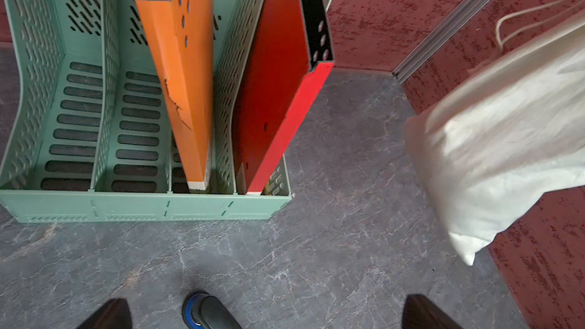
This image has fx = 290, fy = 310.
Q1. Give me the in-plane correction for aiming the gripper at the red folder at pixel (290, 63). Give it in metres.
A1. The gripper is lined up with the red folder at pixel (290, 63) once it moves 0.019 m right and 0.042 m up.

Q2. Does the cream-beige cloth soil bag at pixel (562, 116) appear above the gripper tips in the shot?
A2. Yes.

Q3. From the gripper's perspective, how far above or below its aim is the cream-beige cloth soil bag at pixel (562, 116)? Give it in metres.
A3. In the wrist camera image, the vertical offset of the cream-beige cloth soil bag from the gripper's pointing line is 0.008 m up.

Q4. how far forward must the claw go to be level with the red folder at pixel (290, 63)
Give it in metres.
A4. The forward distance from the fingertips along the approach axis to the red folder at pixel (290, 63) is 0.167 m.

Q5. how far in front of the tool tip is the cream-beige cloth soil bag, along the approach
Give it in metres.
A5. The fingertips would draw level with the cream-beige cloth soil bag after a forward move of 0.145 m.

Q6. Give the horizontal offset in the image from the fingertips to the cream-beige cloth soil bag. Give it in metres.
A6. The lateral shift required before the jaws line up with the cream-beige cloth soil bag is 0.229 m right.

